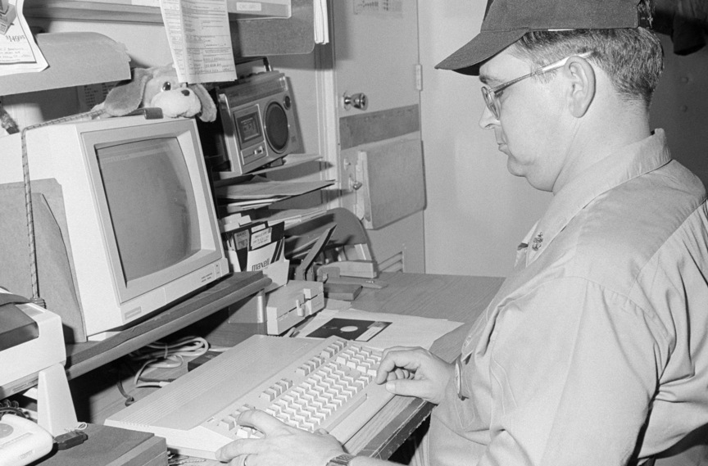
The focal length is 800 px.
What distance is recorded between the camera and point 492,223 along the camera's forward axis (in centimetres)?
332

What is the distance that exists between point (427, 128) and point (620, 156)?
2.32 m

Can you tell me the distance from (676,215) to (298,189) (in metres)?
0.96

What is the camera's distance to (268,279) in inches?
67.2

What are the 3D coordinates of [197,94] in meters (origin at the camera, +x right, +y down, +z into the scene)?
(-0.31, -0.28, 1.59)

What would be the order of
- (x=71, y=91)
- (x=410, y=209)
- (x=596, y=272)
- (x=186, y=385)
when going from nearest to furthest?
(x=596, y=272) → (x=186, y=385) → (x=71, y=91) → (x=410, y=209)

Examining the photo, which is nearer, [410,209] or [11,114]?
[11,114]

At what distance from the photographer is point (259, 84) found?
77.7 inches

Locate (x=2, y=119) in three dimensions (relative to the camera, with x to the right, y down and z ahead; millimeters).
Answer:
(-655, -213, 1500)

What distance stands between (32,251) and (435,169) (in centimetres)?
231

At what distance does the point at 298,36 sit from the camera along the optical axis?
2009mm

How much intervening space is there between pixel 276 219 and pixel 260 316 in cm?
26

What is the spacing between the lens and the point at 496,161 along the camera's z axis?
128 inches

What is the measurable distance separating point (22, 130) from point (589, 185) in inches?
34.1

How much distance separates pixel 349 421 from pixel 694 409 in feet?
1.62

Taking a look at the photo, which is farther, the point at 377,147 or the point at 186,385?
the point at 377,147

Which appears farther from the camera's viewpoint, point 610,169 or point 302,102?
point 302,102

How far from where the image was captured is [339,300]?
78.1 inches

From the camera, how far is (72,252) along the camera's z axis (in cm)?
127

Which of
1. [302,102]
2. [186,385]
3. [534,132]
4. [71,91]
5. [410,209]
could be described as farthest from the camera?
[410,209]

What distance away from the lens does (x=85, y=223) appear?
49.9 inches

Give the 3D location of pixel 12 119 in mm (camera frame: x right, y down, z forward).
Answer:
(-649, -217, 1529)

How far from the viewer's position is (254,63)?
204 cm
